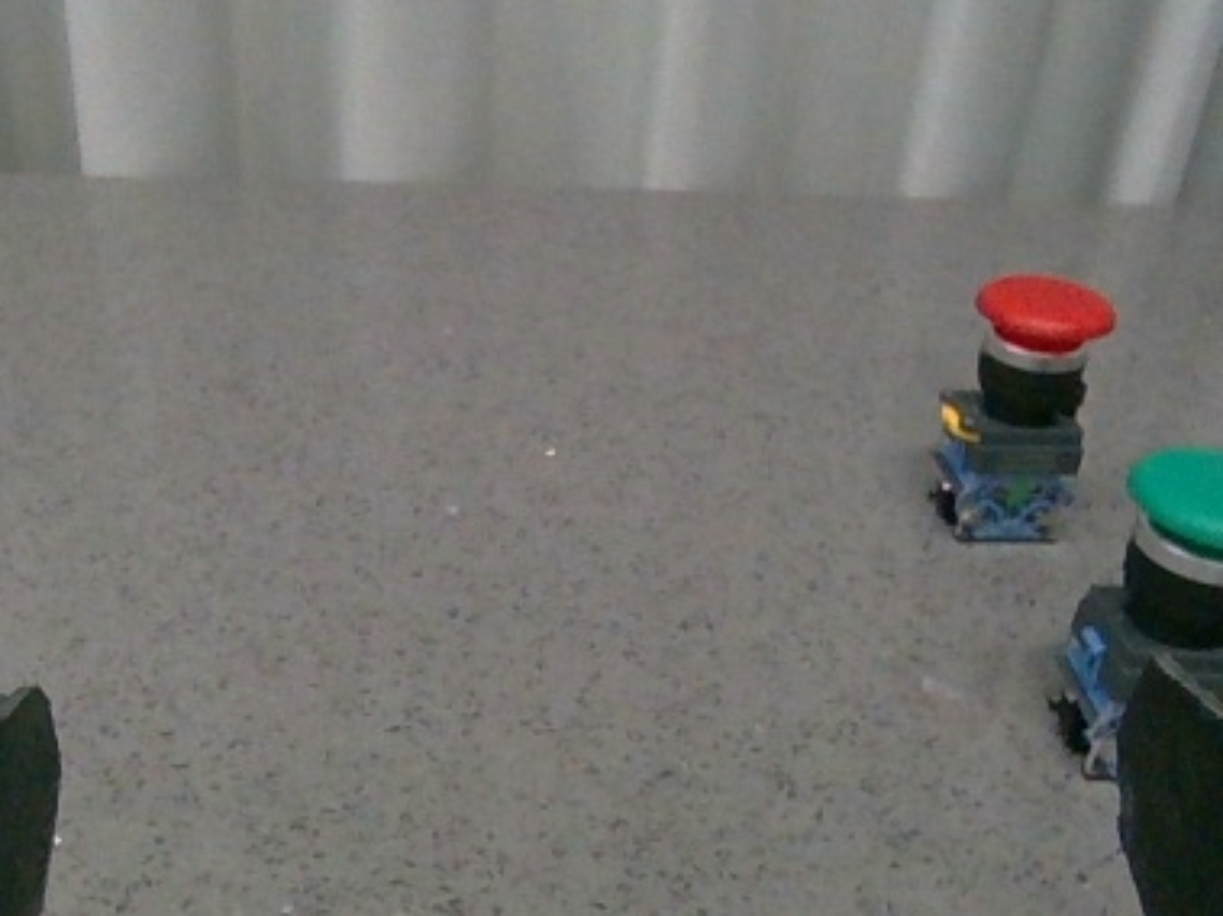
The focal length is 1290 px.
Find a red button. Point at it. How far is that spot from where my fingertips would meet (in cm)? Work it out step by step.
Where the fingertips would meet: pixel (560, 719), depth: about 10.2 cm
Red button: pixel (1040, 314), depth: about 36.1 cm
Ahead = object depth - fingertip depth = 36.1 - 10.2 = 25.9 cm
Right of the fingertips: about 15.8 cm
Down from the fingertips: about -5.9 cm
Straight-line distance = sqrt(ahead^2 + right^2 + down^2) = sqrt(25.9^2 + 15.8^2 + (-5.9)^2) = 30.9 cm
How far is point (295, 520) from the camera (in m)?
0.404
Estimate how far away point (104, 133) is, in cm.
68.8
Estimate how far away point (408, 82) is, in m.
0.674
